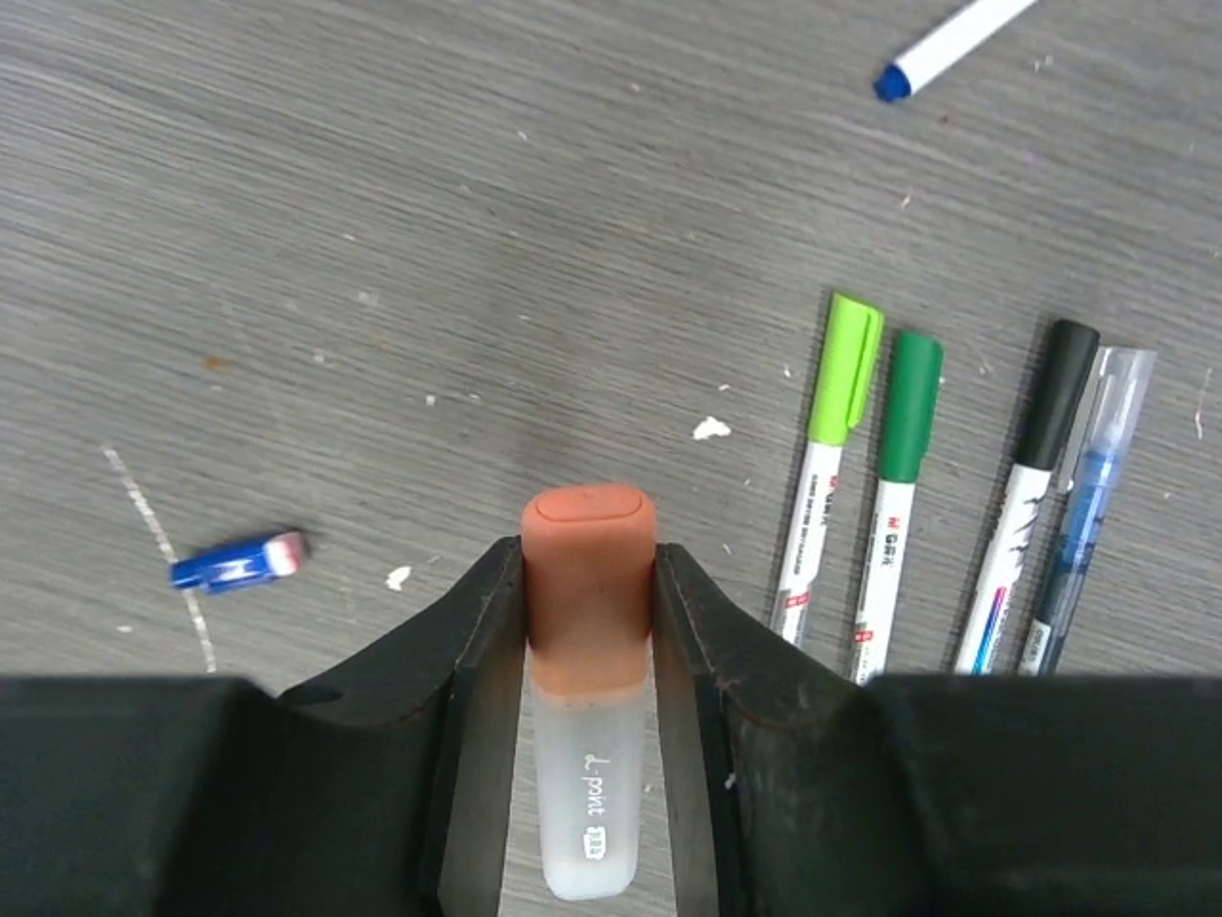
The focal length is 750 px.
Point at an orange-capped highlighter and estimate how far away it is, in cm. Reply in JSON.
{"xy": [587, 535], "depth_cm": 12.9}
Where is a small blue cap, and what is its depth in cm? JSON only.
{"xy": [892, 86], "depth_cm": 19.4}
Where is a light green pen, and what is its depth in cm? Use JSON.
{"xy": [854, 325], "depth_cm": 20.4}
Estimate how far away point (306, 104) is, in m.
0.203
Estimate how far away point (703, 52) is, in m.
0.198
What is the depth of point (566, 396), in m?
0.220
